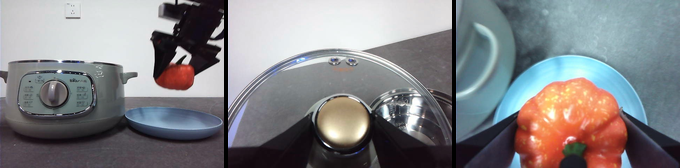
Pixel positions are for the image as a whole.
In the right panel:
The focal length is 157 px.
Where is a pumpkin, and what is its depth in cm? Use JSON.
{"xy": [571, 120], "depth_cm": 9.3}
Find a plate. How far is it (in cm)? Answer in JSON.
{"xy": [561, 68], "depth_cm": 24.3}
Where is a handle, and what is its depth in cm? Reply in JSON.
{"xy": [493, 52], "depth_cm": 13.6}
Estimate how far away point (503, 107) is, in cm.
22.7
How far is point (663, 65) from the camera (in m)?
0.245
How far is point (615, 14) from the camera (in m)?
0.272
